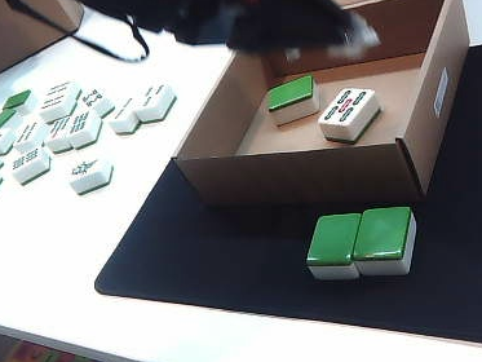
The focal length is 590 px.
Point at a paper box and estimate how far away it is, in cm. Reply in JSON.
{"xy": [238, 158], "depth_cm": 46.1}
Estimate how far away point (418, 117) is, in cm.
39.9
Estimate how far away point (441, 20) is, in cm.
44.4
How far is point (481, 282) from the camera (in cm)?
35.8
